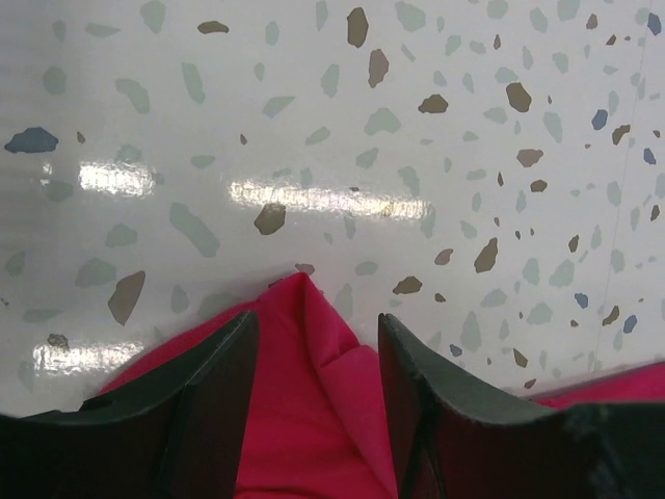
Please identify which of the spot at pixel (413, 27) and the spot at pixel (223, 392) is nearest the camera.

The spot at pixel (223, 392), I think.

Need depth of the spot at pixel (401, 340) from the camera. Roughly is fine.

The camera is 4 inches from the spot at pixel (401, 340).

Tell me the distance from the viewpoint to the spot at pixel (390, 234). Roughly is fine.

9 inches.

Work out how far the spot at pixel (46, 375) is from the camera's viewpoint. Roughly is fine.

7 inches.

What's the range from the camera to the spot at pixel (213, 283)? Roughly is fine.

About 8 inches from the camera.

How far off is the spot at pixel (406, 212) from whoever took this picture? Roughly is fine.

Roughly 9 inches from the viewpoint.

